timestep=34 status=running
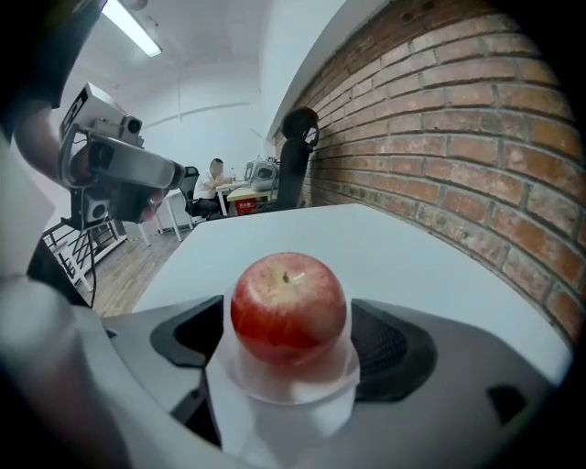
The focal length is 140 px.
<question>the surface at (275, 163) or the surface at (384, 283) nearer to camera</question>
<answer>surface at (384, 283)</answer>
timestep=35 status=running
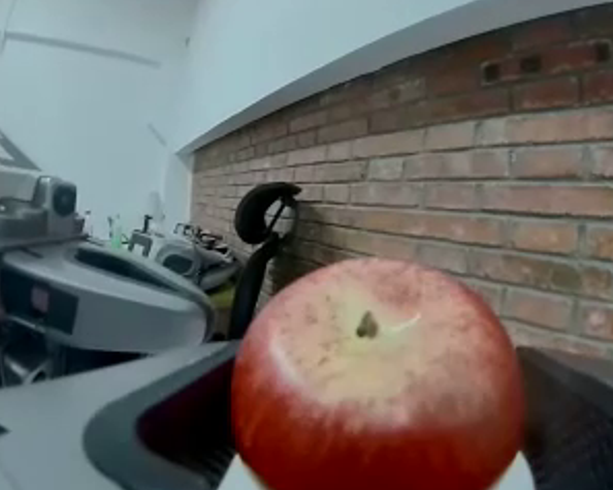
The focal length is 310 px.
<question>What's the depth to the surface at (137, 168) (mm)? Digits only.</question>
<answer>2167</answer>
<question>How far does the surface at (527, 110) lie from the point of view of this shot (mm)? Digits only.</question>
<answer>388</answer>
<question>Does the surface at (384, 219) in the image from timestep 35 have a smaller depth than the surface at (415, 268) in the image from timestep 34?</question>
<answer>nope</answer>
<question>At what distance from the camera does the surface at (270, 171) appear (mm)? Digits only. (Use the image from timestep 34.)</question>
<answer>1013</answer>
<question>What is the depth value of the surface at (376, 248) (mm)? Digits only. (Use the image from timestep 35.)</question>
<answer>713</answer>
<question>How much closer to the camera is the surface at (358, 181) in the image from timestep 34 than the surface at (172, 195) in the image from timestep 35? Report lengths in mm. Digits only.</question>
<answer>1775</answer>
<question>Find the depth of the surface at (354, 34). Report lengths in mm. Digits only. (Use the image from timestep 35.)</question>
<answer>541</answer>
